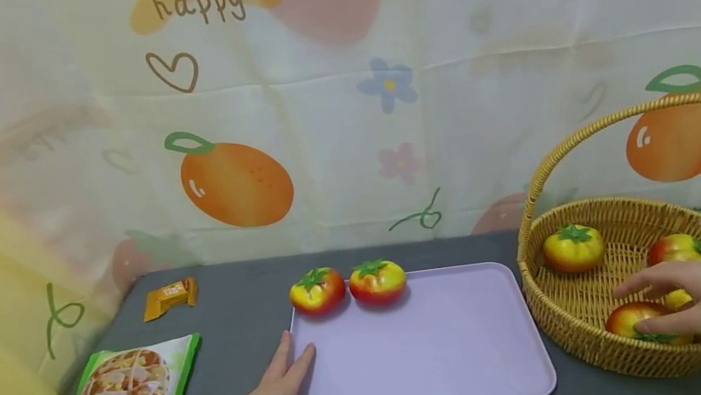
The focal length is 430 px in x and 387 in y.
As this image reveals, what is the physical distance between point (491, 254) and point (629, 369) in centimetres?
29.4

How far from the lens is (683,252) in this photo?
469 mm

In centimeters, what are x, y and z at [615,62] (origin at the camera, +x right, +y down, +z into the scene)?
(30.7, -17.2, 48.8)

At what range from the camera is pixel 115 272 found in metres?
0.698

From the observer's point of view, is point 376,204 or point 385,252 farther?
point 385,252

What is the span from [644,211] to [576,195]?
9.2 cm

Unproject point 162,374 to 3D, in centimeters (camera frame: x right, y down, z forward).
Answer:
(-22.2, 23.4, 50.9)

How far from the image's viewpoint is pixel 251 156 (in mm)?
579

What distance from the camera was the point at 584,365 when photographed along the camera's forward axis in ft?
1.437

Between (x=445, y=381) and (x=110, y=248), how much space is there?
53.8 centimetres

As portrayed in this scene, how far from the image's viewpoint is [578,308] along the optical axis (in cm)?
49.8

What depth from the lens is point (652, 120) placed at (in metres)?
0.529

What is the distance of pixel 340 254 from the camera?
0.717 metres

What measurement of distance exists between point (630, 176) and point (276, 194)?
50.5cm

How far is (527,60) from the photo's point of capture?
493 millimetres

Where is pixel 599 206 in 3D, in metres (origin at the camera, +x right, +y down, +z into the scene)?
(0.335, 0.014, 0.554)

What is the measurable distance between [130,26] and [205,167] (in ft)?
0.645

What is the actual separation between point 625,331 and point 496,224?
274 mm

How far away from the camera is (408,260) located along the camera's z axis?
69.9cm
